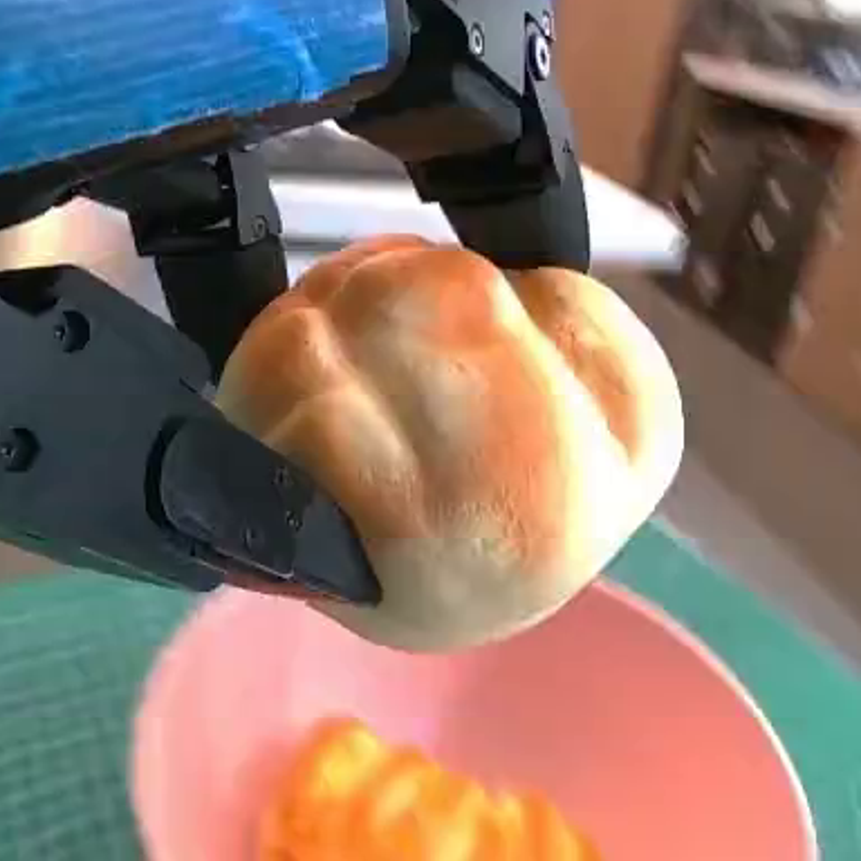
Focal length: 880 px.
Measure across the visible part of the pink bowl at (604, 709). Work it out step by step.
Actual size ≈ 19.5 cm
Edge pixels: (135, 721), (765, 721)
Size in the image = 765 − 135 = 630 px
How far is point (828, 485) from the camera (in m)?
2.122
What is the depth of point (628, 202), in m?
1.164
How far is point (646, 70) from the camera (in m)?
3.174
